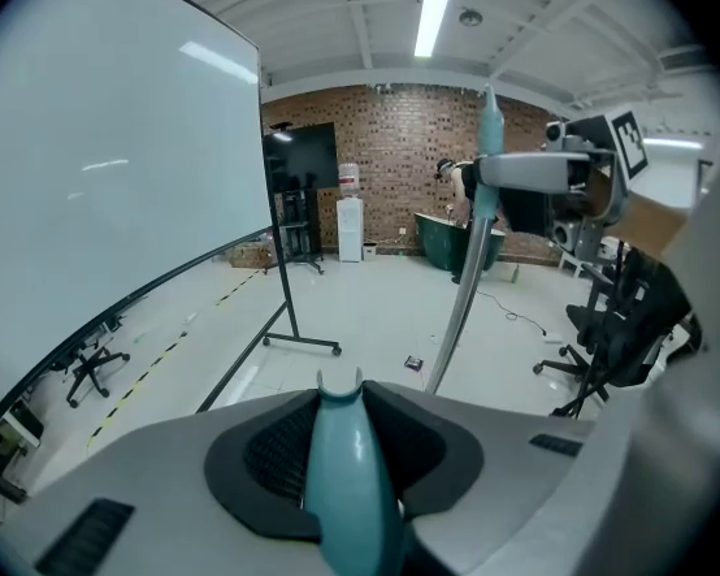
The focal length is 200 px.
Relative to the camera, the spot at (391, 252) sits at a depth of 116 in.
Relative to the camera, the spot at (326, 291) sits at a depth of 77 in.
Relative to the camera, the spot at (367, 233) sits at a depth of 112 in.
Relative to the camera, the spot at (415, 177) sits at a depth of 96 in.
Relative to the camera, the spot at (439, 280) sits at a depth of 87 in.
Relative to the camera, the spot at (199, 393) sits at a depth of 33 in.
